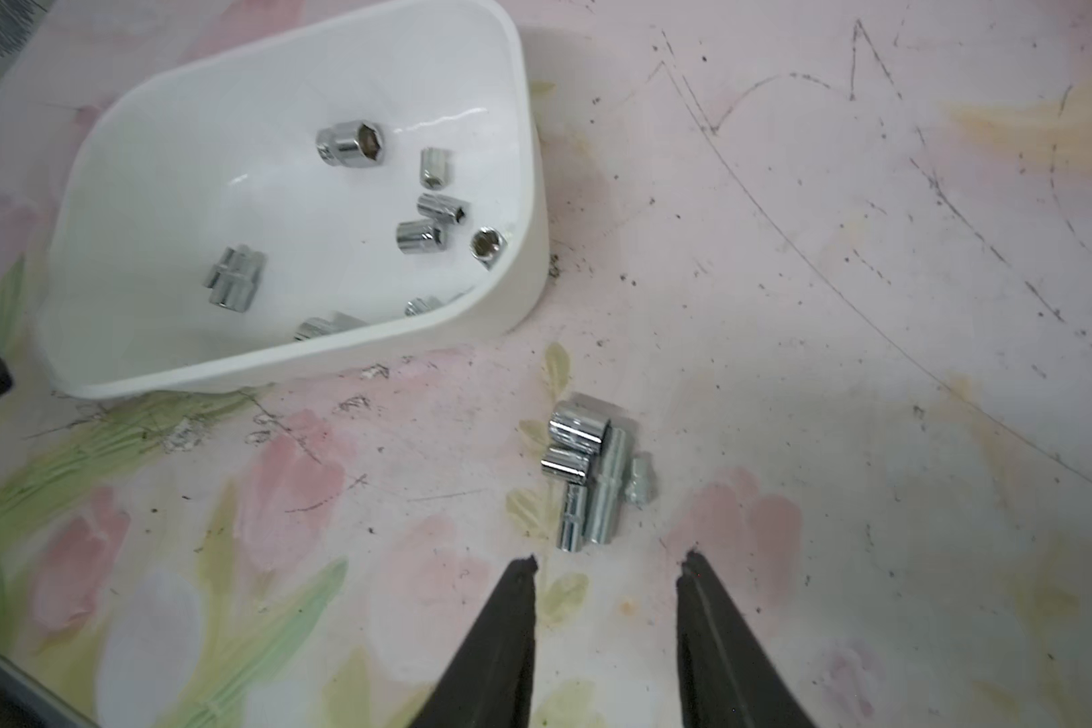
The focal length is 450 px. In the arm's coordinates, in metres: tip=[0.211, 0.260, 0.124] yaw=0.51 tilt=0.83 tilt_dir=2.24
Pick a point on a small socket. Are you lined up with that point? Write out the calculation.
Small socket: pixel (421, 237)
Going straight down, the gripper lands at: (647, 540)
Gap right in the image ≈ -0.121 m
Gap up in the image ≈ 0.144 m
Image right, in the arm's axes = (cos(yaw), sin(yaw)) = (cos(0.51), sin(0.51)) = (0.873, 0.488)
Image up, in the arm's axes = (-sin(yaw), cos(yaw)) = (-0.488, 0.873)
Move = gap right × image right + gap up × image up = -0.121 × (0.873, 0.488) + 0.144 × (-0.488, 0.873) = (-0.176, 0.067) m
Target = tip + move = (0.211, 0.260) + (-0.176, 0.067) = (0.035, 0.327) m
Distance to move = √((-0.176)² + 0.067²) = 0.188 m
Lined up (within 0.02 m)? 0.188 ≥ 0.02, so no
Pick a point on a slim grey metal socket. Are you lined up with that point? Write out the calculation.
Slim grey metal socket: pixel (600, 528)
Going straight down, the gripper lands at: (647, 540)
Gap right in the image ≈ -0.020 m
Gap up in the image ≈ 0.005 m
Image right, in the arm's axes = (cos(yaw), sin(yaw)) = (cos(0.51), sin(0.51)) = (0.873, 0.488)
Image up, in the arm's axes = (-sin(yaw), cos(yaw)) = (-0.488, 0.873)
Move = gap right × image right + gap up × image up = -0.020 × (0.873, 0.488) + 0.005 × (-0.488, 0.873) = (-0.020, -0.005) m
Target = tip + move = (0.211, 0.260) + (-0.020, -0.005) = (0.191, 0.255) m
Distance to move = √((-0.020)² + (-0.005)²) = 0.021 m
Lined up (within 0.02 m)? 0.021 ≥ 0.02, so no
